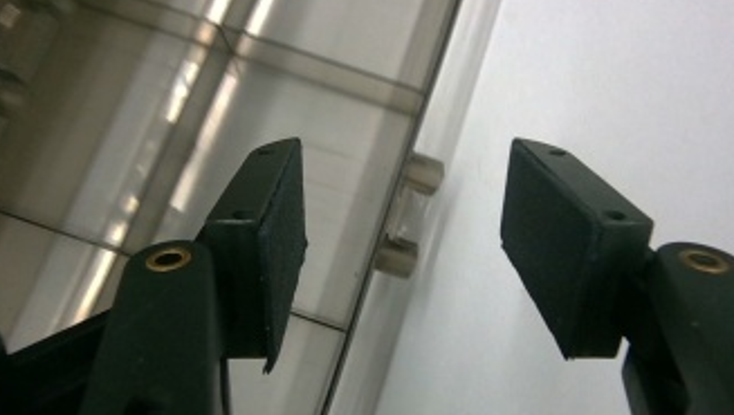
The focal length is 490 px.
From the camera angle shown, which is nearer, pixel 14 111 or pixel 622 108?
pixel 14 111

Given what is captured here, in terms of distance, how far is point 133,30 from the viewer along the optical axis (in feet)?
0.543

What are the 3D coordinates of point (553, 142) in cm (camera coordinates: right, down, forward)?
(6.2, -2.2, 16.1)

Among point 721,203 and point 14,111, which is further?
point 721,203

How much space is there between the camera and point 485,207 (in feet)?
0.511

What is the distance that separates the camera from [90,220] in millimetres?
153

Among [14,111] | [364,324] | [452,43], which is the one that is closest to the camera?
[14,111]

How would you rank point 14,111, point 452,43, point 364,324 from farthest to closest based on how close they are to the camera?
1. point 452,43
2. point 364,324
3. point 14,111

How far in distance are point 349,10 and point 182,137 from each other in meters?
0.072

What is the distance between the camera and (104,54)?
164 mm

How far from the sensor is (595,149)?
0.161 metres

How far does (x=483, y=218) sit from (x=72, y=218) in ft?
0.424

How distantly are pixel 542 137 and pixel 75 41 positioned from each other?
0.161 metres

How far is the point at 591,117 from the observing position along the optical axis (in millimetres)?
163

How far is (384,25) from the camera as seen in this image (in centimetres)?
16.9

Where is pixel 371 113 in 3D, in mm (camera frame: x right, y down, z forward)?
(2, -31, 162)

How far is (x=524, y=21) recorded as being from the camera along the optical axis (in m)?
0.170

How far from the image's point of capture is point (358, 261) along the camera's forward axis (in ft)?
0.497

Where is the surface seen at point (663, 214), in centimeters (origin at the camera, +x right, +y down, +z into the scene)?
(9.6, 0.2, 15.6)

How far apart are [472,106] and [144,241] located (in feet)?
0.374

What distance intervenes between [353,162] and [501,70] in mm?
61
